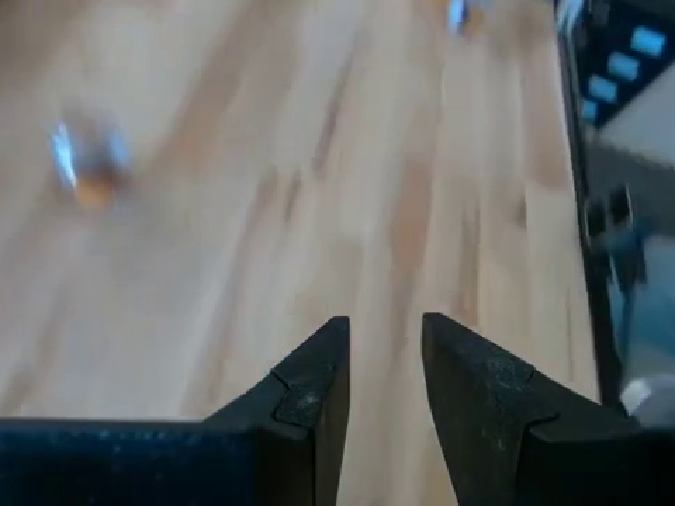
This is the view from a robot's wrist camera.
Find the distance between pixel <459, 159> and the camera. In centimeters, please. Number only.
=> 40.2
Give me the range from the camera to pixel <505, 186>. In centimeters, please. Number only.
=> 40.0
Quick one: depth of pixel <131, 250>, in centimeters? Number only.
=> 28.6
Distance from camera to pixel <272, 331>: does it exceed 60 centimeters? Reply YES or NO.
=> NO
